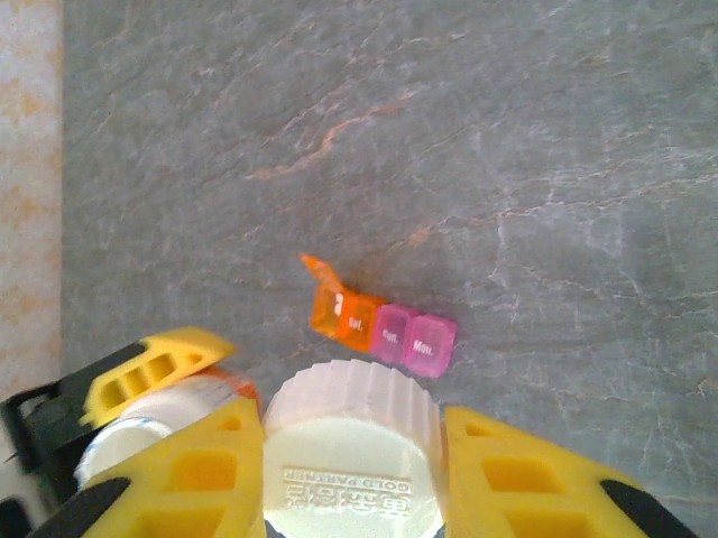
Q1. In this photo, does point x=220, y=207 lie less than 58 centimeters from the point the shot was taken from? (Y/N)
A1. Y

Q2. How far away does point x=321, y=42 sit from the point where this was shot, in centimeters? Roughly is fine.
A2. 36

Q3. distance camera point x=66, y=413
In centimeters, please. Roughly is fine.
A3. 19

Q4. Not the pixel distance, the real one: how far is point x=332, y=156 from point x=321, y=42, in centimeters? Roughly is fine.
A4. 9

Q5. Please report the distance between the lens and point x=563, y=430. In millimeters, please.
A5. 282

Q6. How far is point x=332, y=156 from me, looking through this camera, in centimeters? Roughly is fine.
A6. 36

